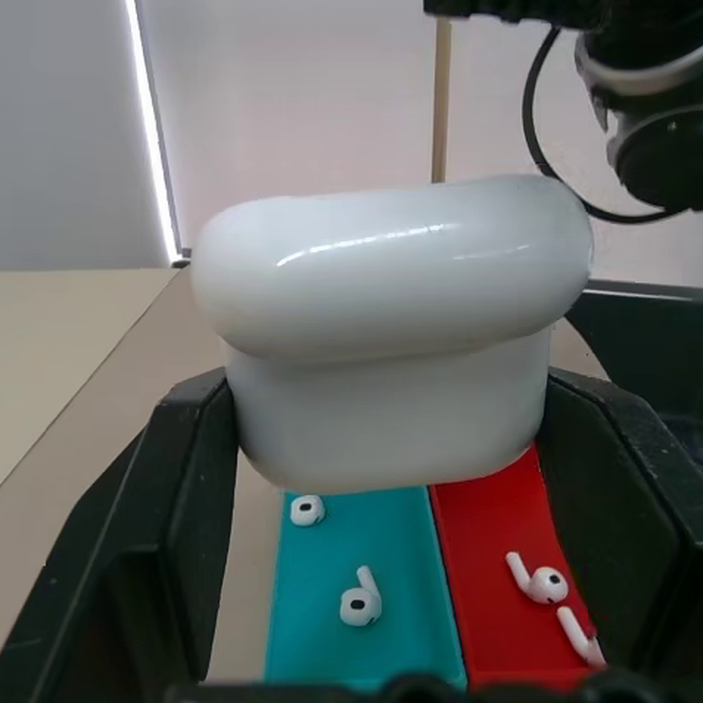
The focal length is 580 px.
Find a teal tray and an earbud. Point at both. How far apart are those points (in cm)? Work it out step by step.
Teal tray: pixel (382, 531), depth: about 29.3 cm
Earbud: pixel (546, 588), depth: about 25.1 cm
Offset across the image: about 6.9 cm
Depth offset = 29.3 - 25.1 = 4.2 cm
Total distance = sqrt(offset across the image^2 + depth offset^2) = sqrt(6.9^2 + 4.2^2) = 8.1 cm
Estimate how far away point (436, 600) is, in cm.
24.8
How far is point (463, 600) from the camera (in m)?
0.258
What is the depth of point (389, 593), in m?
0.260
